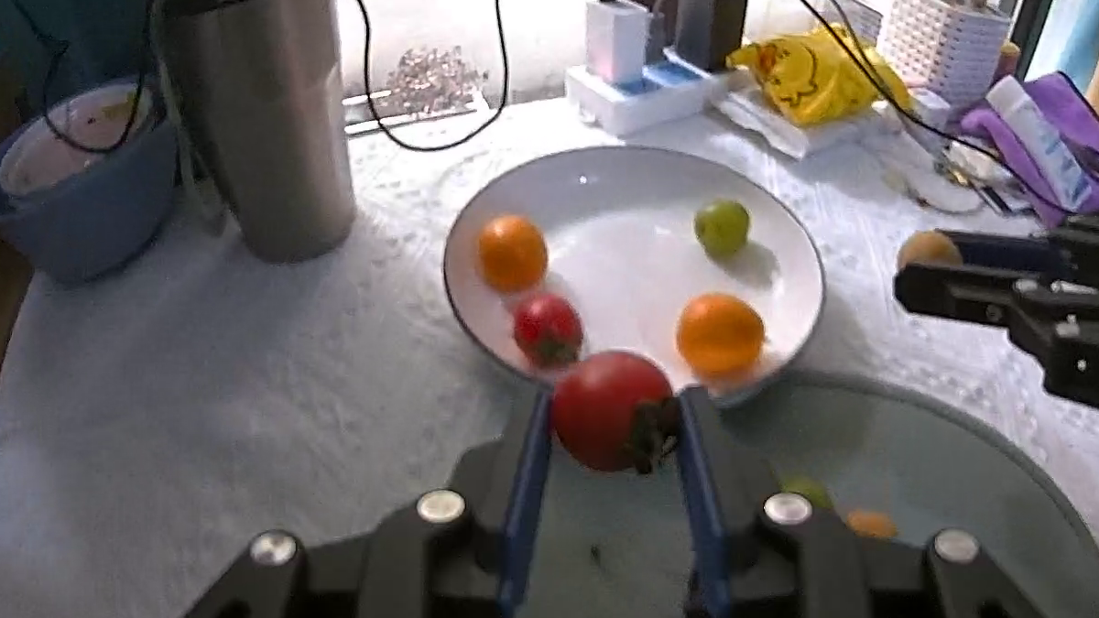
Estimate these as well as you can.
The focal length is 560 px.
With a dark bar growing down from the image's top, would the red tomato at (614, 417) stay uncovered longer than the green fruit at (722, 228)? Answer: yes
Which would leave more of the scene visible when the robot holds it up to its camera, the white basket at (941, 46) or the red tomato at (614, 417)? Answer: the red tomato
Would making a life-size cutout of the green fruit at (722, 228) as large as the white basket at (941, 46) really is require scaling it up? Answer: yes
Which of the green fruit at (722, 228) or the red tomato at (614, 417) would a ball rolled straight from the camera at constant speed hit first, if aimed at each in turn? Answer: the red tomato
